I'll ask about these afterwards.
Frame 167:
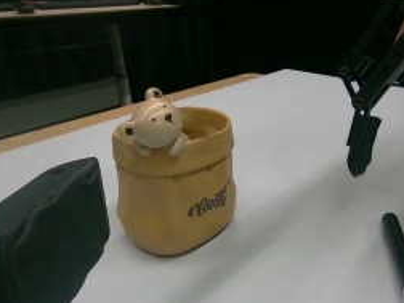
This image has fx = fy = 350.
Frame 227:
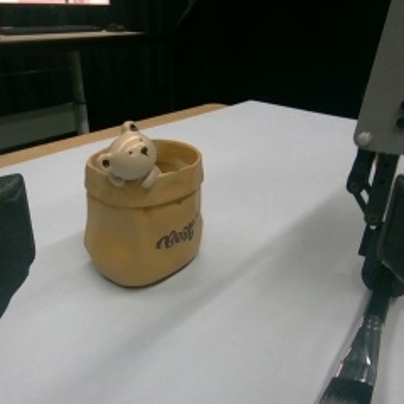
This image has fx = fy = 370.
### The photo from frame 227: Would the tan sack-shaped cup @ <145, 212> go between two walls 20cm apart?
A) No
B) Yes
B

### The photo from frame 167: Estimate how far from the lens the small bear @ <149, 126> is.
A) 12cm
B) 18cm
B

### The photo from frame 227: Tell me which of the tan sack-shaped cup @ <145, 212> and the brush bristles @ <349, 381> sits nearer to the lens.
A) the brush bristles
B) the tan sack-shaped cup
A

